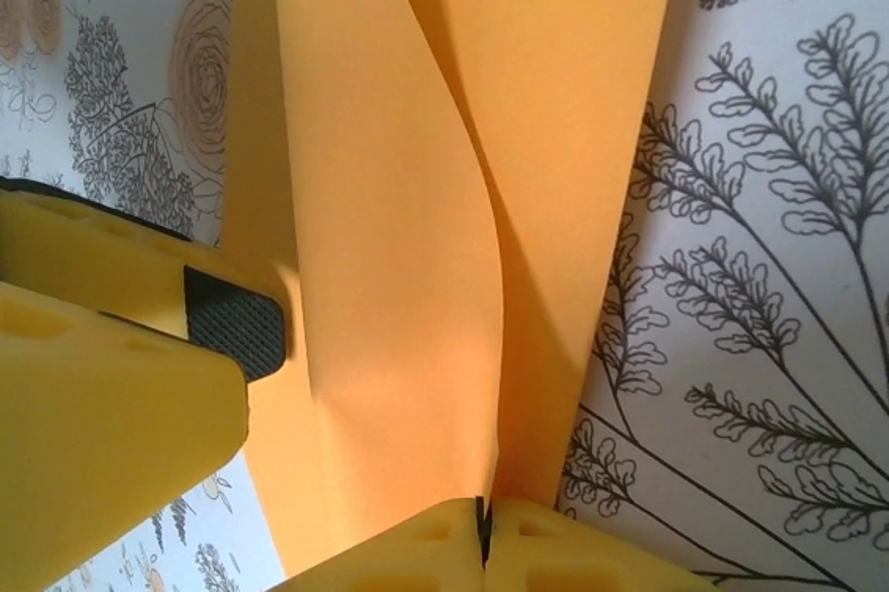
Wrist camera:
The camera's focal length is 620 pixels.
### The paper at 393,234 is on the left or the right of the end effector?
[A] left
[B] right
A

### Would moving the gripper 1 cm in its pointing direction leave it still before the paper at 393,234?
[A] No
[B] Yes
B

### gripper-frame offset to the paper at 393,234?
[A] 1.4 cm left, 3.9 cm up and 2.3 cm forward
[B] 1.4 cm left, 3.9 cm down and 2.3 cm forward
A

